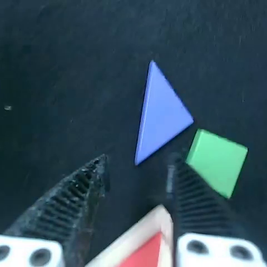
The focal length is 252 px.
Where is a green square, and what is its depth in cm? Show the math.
Pixel: (218, 161)
Opposite edges: (188, 153), (239, 173)
Apparent size = sqrt((239 - 188)^2 + (173 - 153)^2) = 55 px
True size ≈ 4.0 cm
Distance = focal length * true size / apparent size = 252 * 4.0 / 55 = 18.3 cm
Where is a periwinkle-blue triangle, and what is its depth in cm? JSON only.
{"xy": [162, 116], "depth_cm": 17.7}
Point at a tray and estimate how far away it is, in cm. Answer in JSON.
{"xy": [146, 228], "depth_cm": 17.5}
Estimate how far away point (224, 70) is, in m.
0.18
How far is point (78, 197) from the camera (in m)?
0.10
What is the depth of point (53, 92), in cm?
16.9
